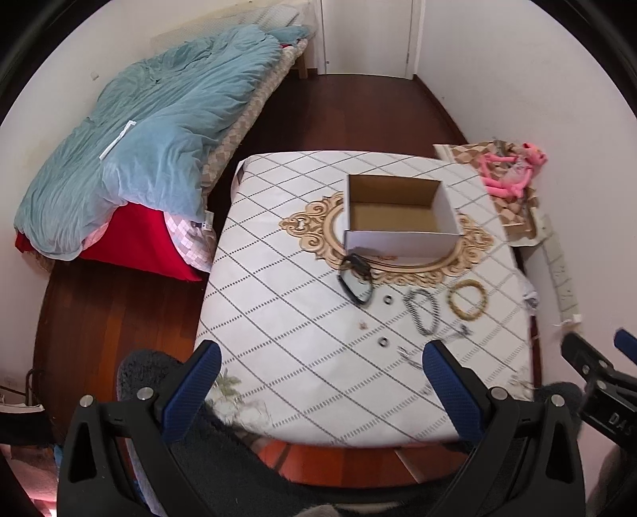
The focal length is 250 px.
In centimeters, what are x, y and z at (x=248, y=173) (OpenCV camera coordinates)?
(-16.5, -22.1, 50.8)

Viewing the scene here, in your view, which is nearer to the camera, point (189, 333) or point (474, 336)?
point (474, 336)

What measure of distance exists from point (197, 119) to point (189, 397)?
0.619 metres

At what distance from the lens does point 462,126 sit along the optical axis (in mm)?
1155

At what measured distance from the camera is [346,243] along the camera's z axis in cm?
36.7

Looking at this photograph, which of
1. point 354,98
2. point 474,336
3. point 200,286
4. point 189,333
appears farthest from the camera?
point 354,98

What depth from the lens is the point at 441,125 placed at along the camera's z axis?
4.450 feet

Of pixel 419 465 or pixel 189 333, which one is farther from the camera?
pixel 189 333

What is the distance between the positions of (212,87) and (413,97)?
1753 millimetres

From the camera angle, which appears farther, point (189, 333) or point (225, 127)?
point (189, 333)

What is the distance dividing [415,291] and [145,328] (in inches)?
40.48

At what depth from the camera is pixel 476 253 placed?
38.9cm

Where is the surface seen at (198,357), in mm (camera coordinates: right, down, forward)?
(-52, 37, 90)

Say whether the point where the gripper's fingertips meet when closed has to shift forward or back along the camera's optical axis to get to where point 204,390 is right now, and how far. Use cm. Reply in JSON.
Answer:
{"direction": "back", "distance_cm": 4.3}

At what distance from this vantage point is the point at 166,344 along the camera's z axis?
31.32 inches

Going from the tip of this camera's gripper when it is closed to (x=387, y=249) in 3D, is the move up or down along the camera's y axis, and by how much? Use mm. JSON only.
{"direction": "up", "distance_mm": 68}

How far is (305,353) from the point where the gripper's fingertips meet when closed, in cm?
21.9

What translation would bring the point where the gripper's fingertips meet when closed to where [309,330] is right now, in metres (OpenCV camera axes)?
(-0.017, 0.052, 0.217)

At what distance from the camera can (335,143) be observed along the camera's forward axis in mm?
1245

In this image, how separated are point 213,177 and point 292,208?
0.957ft

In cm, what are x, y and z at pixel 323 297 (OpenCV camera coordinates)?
(0.5, 4.1, 36.9)

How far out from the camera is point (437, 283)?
36.8 centimetres

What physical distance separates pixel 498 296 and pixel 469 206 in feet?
0.662

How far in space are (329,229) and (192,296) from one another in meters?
0.720

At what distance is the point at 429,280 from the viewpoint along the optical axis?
0.371m

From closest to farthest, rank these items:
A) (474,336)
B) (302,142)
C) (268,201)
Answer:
(474,336)
(268,201)
(302,142)

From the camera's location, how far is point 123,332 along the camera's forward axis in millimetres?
808
